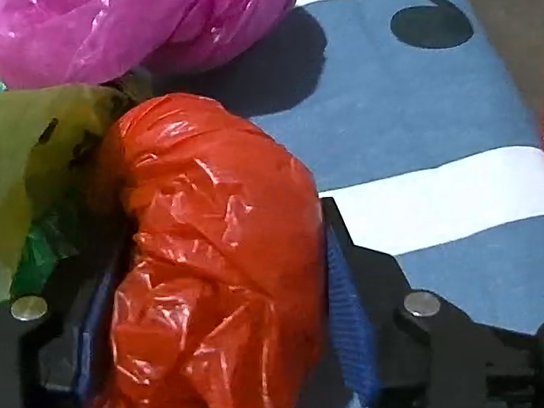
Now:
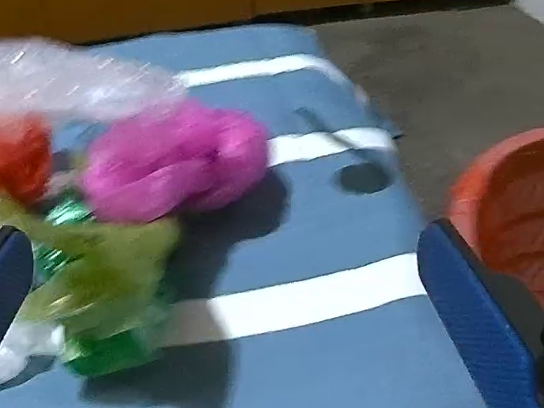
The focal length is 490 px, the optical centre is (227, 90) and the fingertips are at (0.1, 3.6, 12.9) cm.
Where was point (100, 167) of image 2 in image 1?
out of view
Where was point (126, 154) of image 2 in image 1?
out of view
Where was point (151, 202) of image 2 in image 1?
[92, 48]
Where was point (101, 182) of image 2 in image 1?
[6, 19]
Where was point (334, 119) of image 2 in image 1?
out of view
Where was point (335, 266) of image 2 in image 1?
[401, 163]
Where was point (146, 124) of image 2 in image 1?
out of view
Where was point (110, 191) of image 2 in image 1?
[18, 33]
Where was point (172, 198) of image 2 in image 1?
[133, 44]
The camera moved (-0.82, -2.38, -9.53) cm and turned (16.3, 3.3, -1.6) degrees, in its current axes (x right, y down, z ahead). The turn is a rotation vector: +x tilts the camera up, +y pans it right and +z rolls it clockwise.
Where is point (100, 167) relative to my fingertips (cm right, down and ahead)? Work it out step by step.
Match in image 1: out of view, so can't triangulate
Estimated depth ≈ 21.4 cm
Right of the camera ≈ -5.8 cm
Down from the camera ≈ 3.5 cm
Offset = (right, down, depth) - fingertips = (-5.8, 3.5, 21.4) - (0.1, 3.6, 12.9) = (-5.9, -0.1, 8.5) cm
Between the fingers? no
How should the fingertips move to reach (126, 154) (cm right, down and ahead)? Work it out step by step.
Match in image 1: out of view, so can't triangulate
Estimated depth ≈ 22.3 cm
Right of the camera = (x - centre x) × depth / focal length = (126 - 227) × 22.3 / 490 = -4.6 cm
Down from the camera = (y - centre y) × depth / focal length = (154 - 90) × 22.3 / 490 = 2.9 cm
Offset = (right, down, depth) - fingertips = (-4.6, 2.9, 22.3) - (0.1, 3.6, 12.9) = (-4.7, -0.7, 9.4) cm
Between the fingers? no
